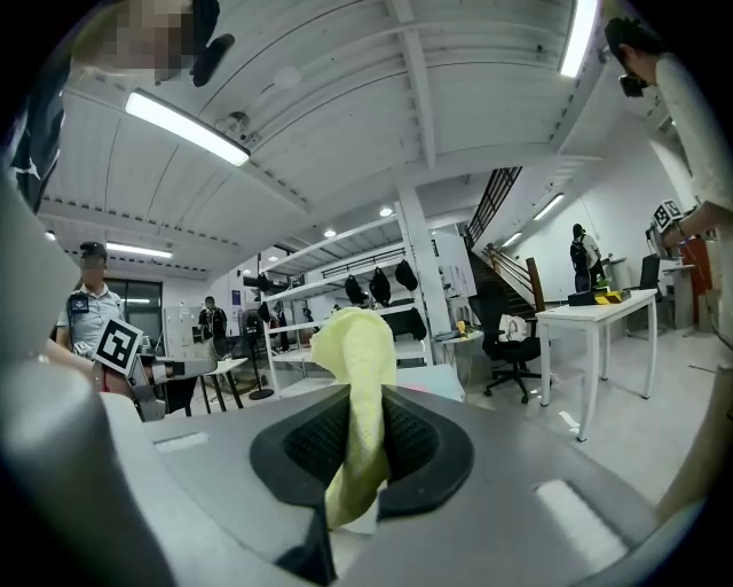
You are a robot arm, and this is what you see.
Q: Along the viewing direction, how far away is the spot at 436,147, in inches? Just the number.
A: 66.7
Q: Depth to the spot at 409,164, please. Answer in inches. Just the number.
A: 77.5
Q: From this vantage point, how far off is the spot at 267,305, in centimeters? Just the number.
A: 206.8
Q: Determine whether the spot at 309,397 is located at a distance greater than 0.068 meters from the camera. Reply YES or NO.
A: YES
